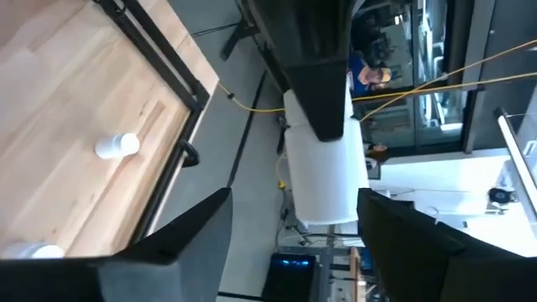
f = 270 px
depth of the bottle at [326, 169]
Use meters. Answer in JSON. -> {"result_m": 0.136}
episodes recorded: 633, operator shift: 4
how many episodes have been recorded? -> 633 episodes
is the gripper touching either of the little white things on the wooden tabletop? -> no, the little white things on the tabletop are sitting clear of the gripper.
What's the lateral misalignment of the bottle at [326, 169] relative to the jaws? Use meters. Answer in JSON. Count left as positive. -> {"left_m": -0.016}
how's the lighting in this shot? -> it's uneven, with a blown-out bright patch at the lower right and darker areas around the windows.
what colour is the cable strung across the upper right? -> yellow
